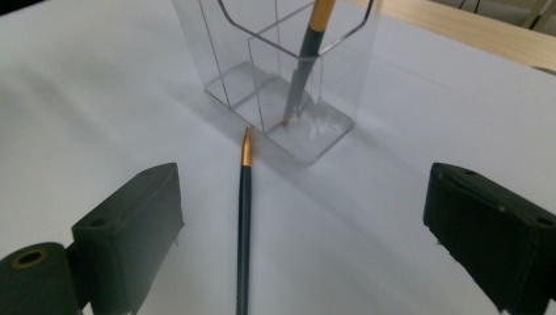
further back: the point at (534, 76) or the loose pencil at (243, 230) - the point at (534, 76)
lens-to-point at (365, 91) distance - 236 mm
the point at (50, 218) camera depth - 184 mm
